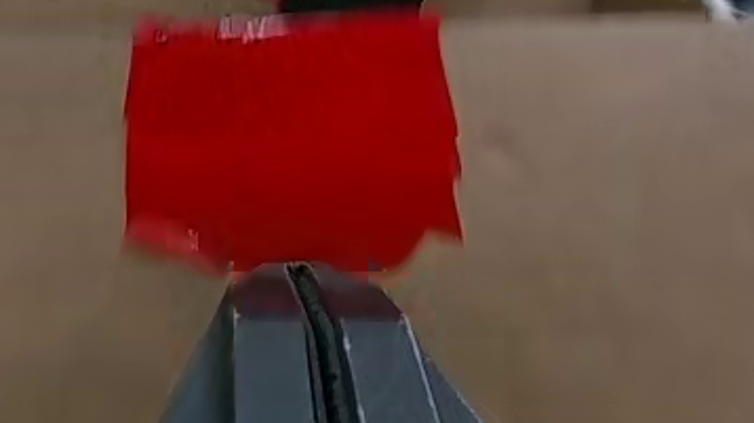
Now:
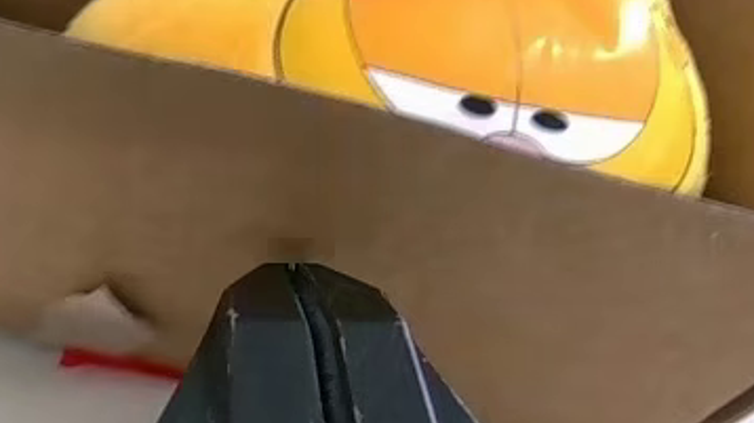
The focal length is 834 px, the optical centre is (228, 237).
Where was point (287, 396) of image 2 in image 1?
on the gripper
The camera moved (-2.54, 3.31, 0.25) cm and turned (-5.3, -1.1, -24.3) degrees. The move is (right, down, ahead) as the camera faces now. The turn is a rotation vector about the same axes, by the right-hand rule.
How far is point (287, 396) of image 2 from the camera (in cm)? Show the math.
In image 1: it moves with the camera, so can't triangulate
Depth by eye ≈ 6.6 cm
